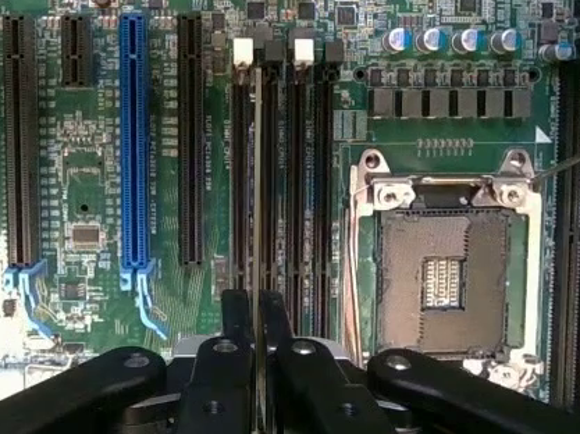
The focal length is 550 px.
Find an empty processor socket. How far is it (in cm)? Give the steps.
Pixel: (448, 271)
Endpoints: (381, 280), (505, 285)
Size in pixels = √((505 - 381)² + (285 - 280)²) = 124 px
Actual size ≈ 4.8 cm
Distance from the camera = focal length · actual size / size in pixels = 550 · 4.8 / 124 = 21.3 cm
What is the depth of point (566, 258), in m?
0.204
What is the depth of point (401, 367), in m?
0.100
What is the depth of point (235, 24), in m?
0.201
